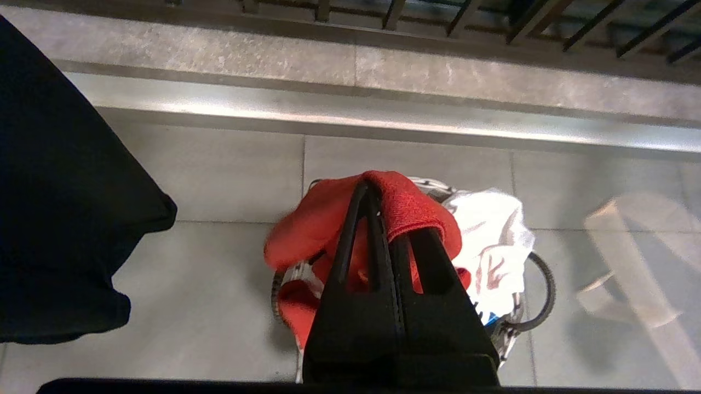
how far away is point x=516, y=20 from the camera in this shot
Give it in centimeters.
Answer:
It's 71.3 cm away.
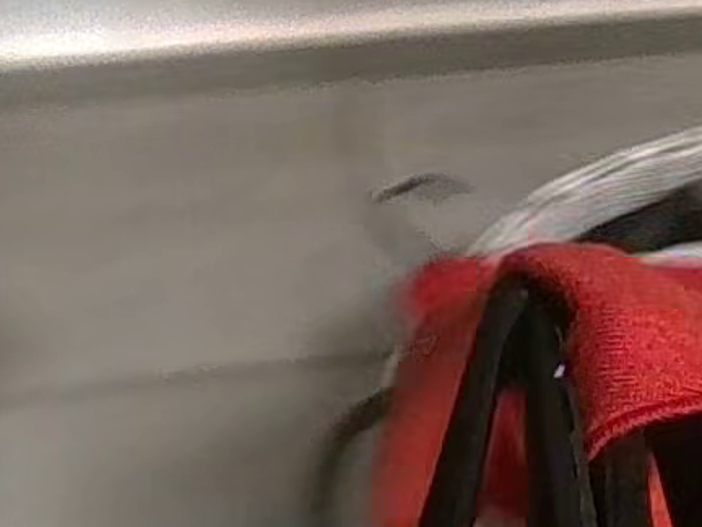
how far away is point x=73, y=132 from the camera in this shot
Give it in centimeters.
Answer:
It's 95.6 cm away.
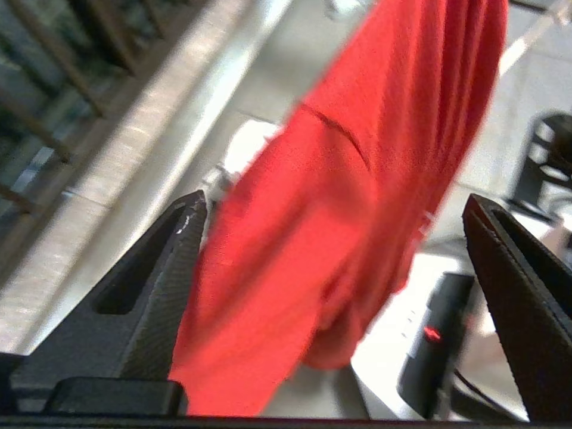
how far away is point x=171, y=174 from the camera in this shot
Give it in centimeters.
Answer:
It's 111.5 cm away.
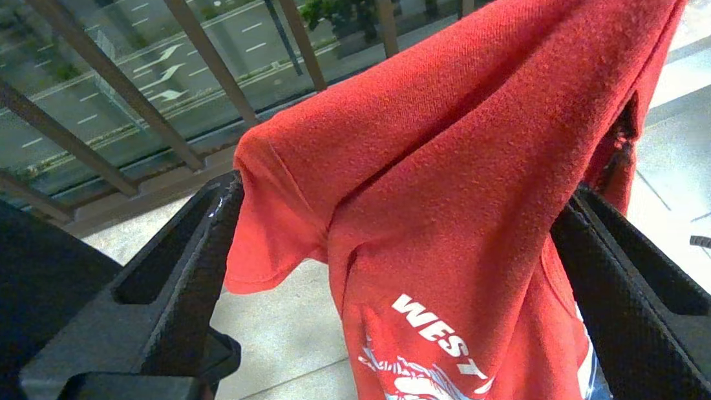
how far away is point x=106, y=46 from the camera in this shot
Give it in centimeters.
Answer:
It's 57.9 cm away.
